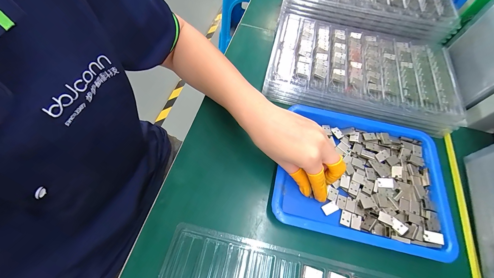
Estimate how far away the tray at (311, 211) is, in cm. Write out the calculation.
Opposite edges: (271, 198), (457, 240)
Physical span ≈ 25.3 cm
Apparent span = √((457 - 271)² + (240 - 198)²) = 191 px
Focal length ≈ 220 px
Depth = focal length × physical span / apparent span = 220 × 25.3 / 191 = 29.1 cm
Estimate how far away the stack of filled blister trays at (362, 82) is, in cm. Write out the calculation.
Opposite edges: (268, 63), (463, 107)
Physical span ≈ 33.6 cm
Apparent span = √((463 - 268)² + (107 - 63)²) = 200 px
Depth = focal length × physical span / apparent span = 220 × 33.6 / 200 = 37.0 cm
